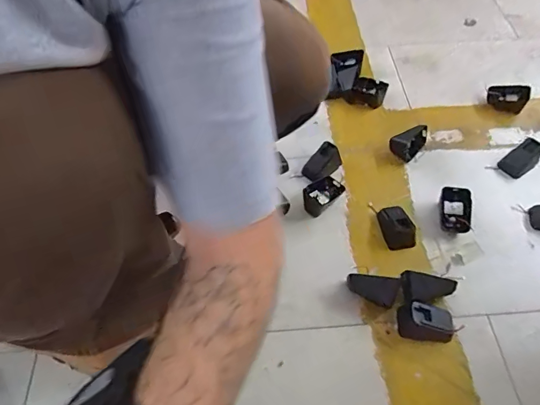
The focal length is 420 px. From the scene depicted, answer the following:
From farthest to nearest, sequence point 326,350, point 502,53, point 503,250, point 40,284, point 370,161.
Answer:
point 502,53 → point 370,161 → point 503,250 → point 326,350 → point 40,284

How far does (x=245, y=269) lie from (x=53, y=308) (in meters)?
0.110

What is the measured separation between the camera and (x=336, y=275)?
595 millimetres

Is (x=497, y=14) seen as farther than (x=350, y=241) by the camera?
Yes

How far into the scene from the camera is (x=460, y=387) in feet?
1.671

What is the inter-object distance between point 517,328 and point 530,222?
7.33 inches

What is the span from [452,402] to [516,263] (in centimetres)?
24.2

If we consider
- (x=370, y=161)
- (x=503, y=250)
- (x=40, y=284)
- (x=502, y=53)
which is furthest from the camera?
(x=502, y=53)

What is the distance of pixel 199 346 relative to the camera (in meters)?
0.243

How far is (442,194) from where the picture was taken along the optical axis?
647 millimetres

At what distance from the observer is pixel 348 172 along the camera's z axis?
70.8 centimetres

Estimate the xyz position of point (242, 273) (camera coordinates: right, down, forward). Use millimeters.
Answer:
(-17, 44, 260)

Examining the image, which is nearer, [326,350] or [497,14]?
[326,350]

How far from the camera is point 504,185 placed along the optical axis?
0.697 metres

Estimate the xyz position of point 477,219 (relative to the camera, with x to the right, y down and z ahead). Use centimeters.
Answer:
(32.7, 2.7, 65.8)

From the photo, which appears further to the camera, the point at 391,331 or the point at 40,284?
the point at 391,331

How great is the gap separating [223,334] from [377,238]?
17.17 inches

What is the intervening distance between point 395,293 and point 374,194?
0.175m

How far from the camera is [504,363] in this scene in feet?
1.739

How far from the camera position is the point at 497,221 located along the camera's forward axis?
2.151 feet

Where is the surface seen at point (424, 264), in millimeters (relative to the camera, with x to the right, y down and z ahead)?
(225, 90, 607)

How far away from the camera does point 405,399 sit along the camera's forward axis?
0.515 metres

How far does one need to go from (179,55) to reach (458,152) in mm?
640
